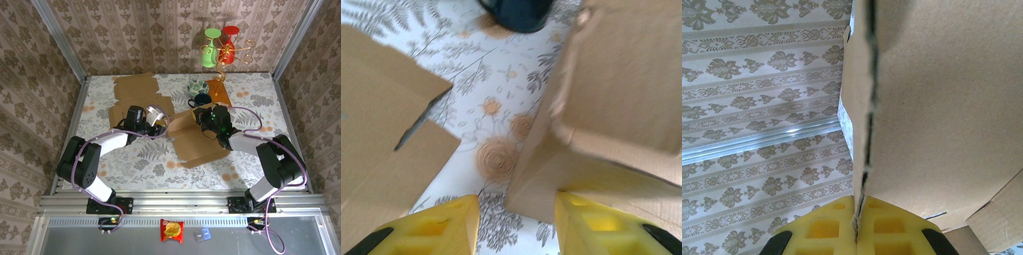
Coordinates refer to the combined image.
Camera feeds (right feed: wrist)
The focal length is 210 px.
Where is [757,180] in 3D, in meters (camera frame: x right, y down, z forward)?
(-0.345, 0.192, 0.738)

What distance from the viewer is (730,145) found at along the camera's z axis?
758mm

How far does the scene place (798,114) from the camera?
75.5 cm

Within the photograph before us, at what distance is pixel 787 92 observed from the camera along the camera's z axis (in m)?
0.630

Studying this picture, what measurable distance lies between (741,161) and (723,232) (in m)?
0.237

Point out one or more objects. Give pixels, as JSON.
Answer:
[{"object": "paper box", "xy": [937, 106]}]

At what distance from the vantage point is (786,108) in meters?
0.695

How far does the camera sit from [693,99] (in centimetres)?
53.1

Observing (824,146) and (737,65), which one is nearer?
(737,65)

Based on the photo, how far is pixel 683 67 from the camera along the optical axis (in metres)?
0.446

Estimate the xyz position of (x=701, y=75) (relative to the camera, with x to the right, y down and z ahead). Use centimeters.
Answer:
(-35.4, -12.1, 47.7)

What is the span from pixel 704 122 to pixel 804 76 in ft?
1.128

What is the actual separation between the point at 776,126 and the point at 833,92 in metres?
0.264

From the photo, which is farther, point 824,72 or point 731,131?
point 731,131

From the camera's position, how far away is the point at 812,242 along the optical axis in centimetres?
5.8

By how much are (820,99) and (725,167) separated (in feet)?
1.394

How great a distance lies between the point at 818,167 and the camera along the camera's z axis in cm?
79.1

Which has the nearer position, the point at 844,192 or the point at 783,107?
the point at 783,107
